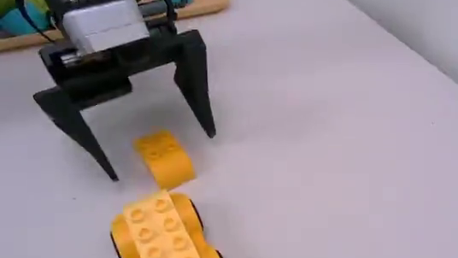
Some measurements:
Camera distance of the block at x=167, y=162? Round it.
approx. 28 centimeters

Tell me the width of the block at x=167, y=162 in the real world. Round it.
approx. 3 centimeters

